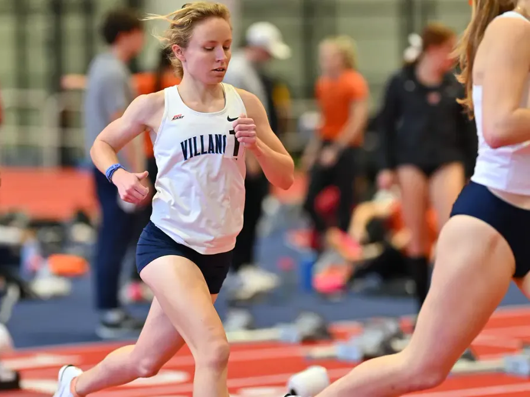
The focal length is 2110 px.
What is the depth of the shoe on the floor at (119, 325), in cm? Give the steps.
Endpoints: (98, 323), (143, 323)
Physical size ≈ 35.5 cm
Size in pixels = 143 - 98 = 45 px
Depth = focal length * physical size / size in pixels = 2110 * 35.5 / 45 = 1664.6 cm
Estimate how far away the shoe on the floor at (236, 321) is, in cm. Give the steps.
Endpoints: (224, 320), (253, 319)
Physical size ≈ 22.4 cm
Size in pixels = sqrt((253 - 224)^2 + (320 - 319)^2) = 29 px
Depth = focal length * physical size / size in pixels = 2110 * 22.4 / 29 = 1629.8 cm
